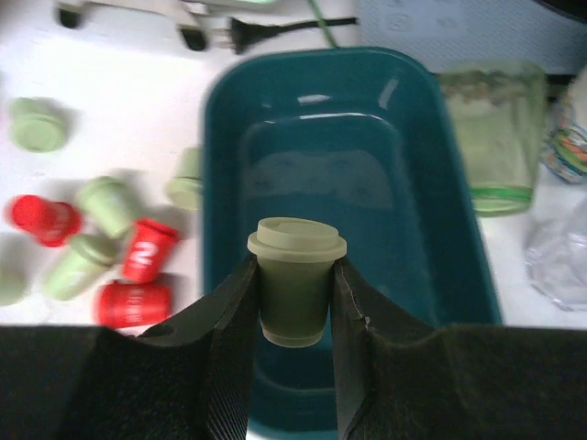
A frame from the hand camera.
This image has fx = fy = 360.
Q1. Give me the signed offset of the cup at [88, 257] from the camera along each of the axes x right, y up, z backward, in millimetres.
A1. [-142, -24, -245]

